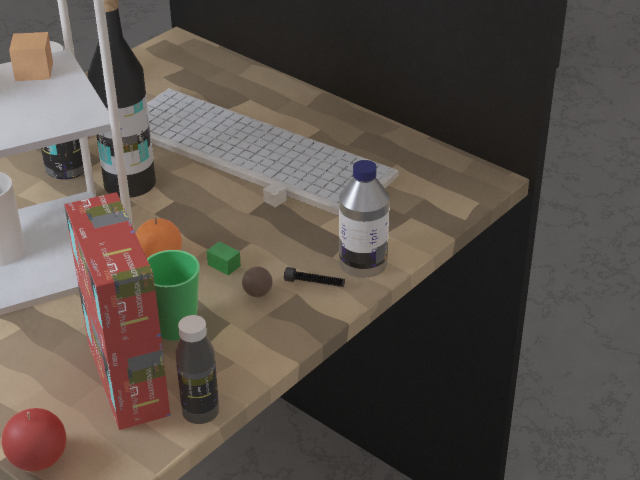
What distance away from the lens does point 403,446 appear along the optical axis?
230.0 cm

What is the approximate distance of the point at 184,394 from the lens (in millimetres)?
1354

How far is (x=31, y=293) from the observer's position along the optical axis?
154.6cm

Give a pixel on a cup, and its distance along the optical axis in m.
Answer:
[178, 295], 1.434 m

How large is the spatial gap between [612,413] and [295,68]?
1.029 metres

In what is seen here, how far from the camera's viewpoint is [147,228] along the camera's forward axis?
5.175ft

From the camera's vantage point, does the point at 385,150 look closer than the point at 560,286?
Yes

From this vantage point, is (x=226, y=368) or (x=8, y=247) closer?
(x=226, y=368)

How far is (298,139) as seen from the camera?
1816mm

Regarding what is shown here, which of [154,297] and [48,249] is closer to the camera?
[154,297]

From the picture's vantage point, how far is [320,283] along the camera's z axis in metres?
1.566

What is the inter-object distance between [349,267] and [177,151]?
1.266 feet

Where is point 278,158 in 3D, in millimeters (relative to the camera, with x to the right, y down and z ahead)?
(-61, -121, 1776)

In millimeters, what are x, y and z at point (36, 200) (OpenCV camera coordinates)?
(-408, -57, 1726)

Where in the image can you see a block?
(223,258)

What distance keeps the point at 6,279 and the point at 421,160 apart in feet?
2.072

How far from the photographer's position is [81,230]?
1313 mm

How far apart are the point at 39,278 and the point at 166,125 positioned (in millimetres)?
384

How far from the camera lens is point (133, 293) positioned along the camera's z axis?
1261 mm
